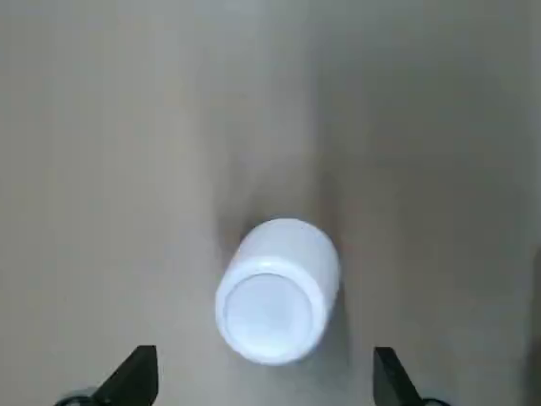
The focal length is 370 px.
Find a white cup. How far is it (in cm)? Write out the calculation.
Pixel: (276, 294)
Opposite edges: (228, 267), (330, 315)
Span in the image = √((330 − 228)² + (315 − 267)²) = 113 px
Physical span ≈ 5.7 cm
Depth = focal length × physical span / span in the image = 370 × 5.7 / 113 = 18.7 cm
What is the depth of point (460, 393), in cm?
26.2
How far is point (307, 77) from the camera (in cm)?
24.6
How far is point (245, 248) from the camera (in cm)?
21.1
